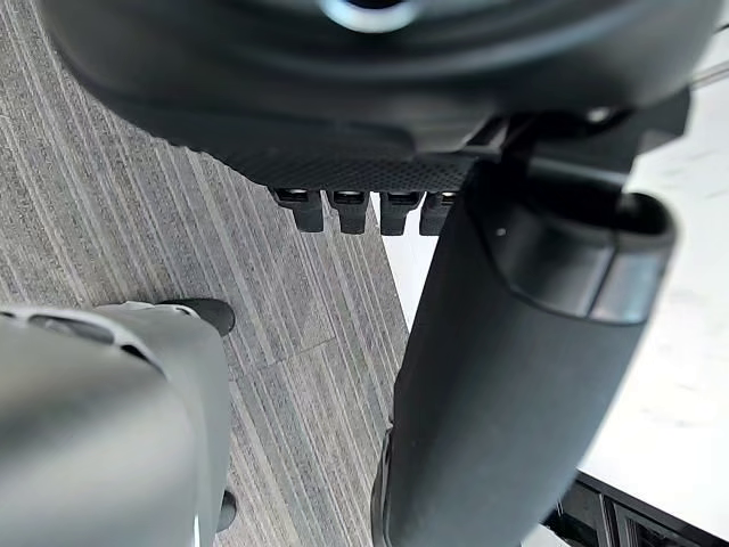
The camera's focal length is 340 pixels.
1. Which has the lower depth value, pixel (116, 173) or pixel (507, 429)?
pixel (507, 429)
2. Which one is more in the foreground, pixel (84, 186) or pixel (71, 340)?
pixel (71, 340)
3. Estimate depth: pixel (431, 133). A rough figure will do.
approx. 49 millimeters
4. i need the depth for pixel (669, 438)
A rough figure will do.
approx. 308 millimeters
